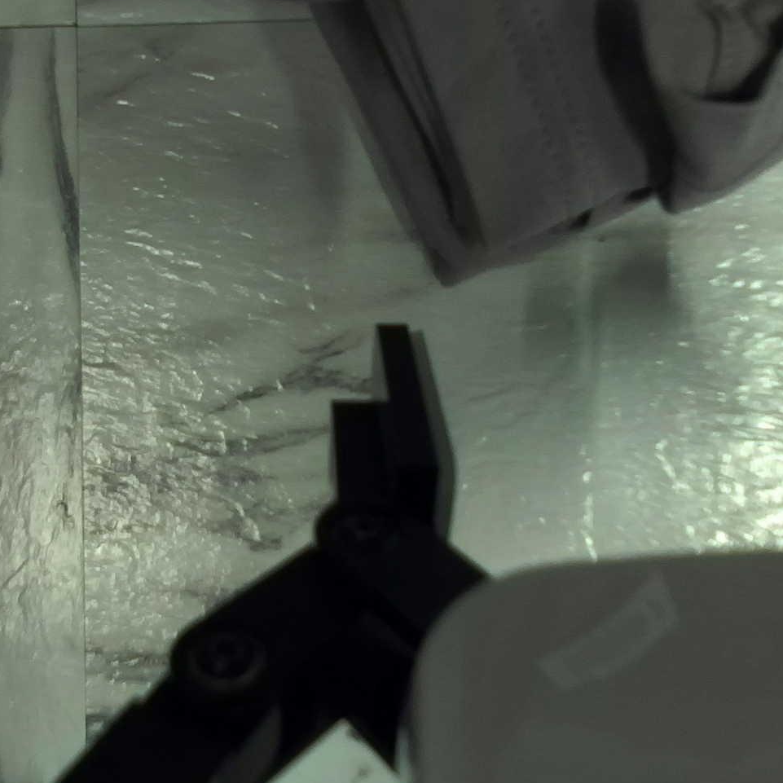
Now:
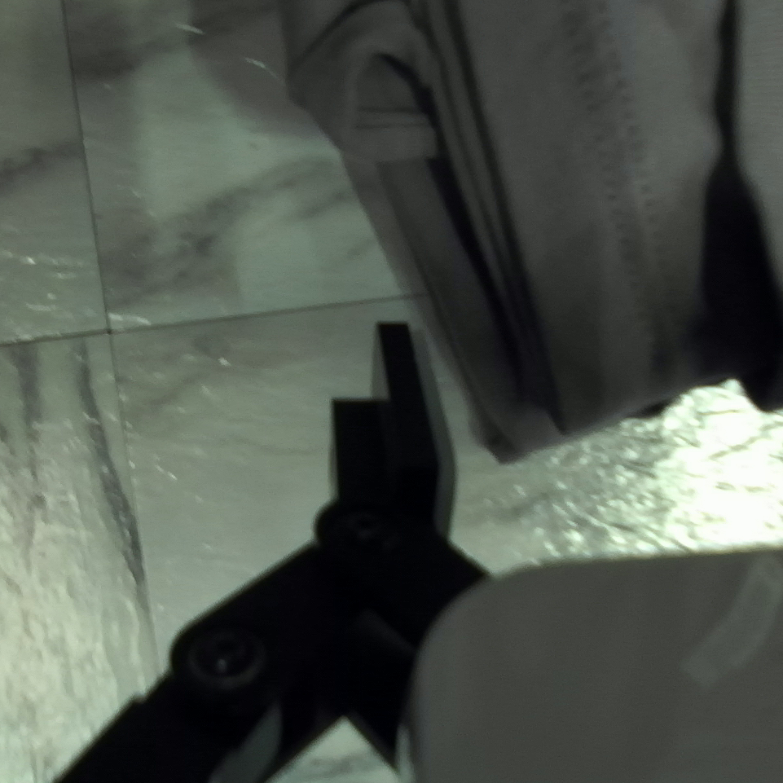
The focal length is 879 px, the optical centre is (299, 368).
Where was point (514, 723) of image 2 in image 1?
on the gripper
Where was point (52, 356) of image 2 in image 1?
[26, 43]
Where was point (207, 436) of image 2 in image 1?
[147, 130]
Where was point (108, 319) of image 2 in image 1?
[77, 14]
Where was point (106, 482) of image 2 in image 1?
[57, 162]
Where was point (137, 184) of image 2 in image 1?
out of view
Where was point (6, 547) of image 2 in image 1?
out of view
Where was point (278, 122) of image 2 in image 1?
out of view
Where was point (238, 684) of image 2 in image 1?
on the gripper
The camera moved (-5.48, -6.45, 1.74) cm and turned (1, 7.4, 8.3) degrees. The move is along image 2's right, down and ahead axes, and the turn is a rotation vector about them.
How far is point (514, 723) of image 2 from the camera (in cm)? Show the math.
Match in image 1: it moves with the camera, so can't triangulate
Depth ≈ 6.6 cm
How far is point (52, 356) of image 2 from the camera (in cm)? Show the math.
Match in image 1: (26, 43)
Lens distortion: small
Without the rotation = (26, 43) rotated by (-1, -7.4, -8.3) degrees = (-148, 96)
Shift in y = 96 − 356 = -260 px
Pixels from centre = 96 − 368 = -272 px
Depth = (focal length × move down − pixels from centre × move ahead) ÷ shift = (879 × (-6.45) − (-272) × 1.74) ÷ (-260) = (-5669.55 − (-473.28)) ÷ (-260) = -5196.27 ÷ (-260) = 20.0 cm
